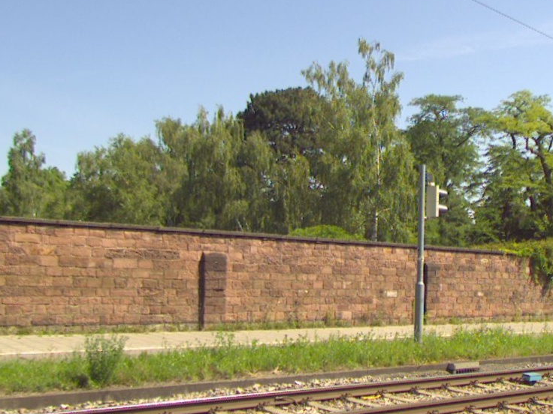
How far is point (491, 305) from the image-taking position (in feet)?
70.8

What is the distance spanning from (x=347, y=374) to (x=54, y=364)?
3.94 meters

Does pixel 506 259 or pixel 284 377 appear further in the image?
pixel 506 259

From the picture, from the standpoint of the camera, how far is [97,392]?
8.30m

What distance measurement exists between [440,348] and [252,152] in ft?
124

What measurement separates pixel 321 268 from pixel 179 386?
9294mm

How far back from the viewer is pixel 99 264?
14.7 metres

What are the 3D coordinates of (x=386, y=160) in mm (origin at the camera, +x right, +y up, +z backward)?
(5727, 2286, -38861)

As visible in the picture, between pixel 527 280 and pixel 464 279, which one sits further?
pixel 527 280

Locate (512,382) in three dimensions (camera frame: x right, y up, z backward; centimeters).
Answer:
(359, -256, -1094)

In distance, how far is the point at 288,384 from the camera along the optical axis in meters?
9.71

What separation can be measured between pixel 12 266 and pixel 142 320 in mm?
2689

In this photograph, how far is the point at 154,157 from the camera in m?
67.2

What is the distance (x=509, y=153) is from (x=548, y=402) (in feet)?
134

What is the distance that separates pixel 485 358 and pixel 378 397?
11.9 ft

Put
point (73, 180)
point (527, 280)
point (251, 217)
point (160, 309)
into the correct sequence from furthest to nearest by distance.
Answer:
point (73, 180)
point (251, 217)
point (527, 280)
point (160, 309)

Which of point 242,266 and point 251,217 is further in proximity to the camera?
point 251,217

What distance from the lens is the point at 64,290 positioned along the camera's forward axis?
14278mm

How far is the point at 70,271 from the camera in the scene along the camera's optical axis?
47.1 feet

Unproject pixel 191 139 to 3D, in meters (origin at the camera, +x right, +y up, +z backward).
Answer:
(-5.41, 4.09, -49.32)

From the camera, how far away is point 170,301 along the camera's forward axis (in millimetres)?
15538

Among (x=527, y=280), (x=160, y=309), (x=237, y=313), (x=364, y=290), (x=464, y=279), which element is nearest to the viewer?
(x=160, y=309)

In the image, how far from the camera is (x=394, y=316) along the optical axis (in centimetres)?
1923
